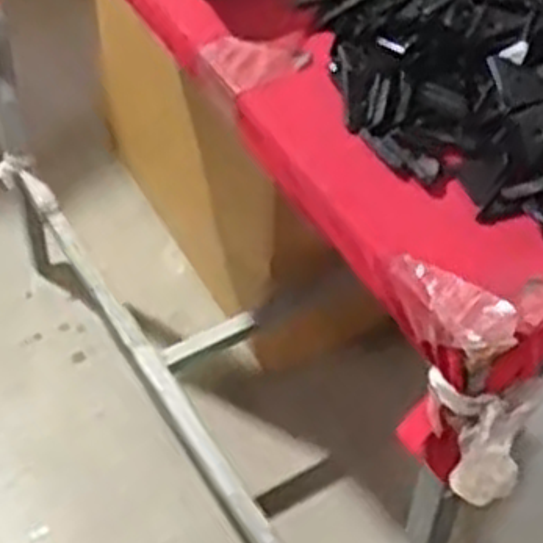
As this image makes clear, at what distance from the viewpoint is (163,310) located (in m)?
1.838

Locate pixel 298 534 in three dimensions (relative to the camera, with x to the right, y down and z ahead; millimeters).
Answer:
(36, 346, 1492)

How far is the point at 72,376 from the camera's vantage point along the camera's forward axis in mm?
1692

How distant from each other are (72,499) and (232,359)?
0.304m

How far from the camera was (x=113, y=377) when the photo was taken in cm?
169.5

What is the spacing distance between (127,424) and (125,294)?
23.8 cm

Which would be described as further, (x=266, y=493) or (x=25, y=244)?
(x=25, y=244)

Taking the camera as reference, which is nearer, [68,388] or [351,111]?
[351,111]

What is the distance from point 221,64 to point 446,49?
0.552ft

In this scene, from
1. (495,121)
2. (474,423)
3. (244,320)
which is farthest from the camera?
(244,320)

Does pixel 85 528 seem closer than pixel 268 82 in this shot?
No

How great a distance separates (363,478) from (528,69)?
36.18 inches

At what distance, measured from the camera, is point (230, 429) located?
1.659 m

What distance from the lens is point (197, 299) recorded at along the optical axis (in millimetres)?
1866

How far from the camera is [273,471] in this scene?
1.604 m

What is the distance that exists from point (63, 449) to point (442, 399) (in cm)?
98.8

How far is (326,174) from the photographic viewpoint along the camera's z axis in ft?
2.569

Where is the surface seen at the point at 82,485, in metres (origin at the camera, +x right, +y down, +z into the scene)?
(-0.258, 0.293, 1.571)

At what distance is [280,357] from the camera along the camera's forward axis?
1.691 m

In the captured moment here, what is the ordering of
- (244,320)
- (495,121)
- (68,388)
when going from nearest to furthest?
(495,121), (244,320), (68,388)

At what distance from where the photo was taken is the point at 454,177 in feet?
2.506

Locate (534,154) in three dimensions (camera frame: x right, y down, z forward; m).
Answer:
(0.180, -0.080, 0.757)

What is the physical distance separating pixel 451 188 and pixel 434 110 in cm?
6.3
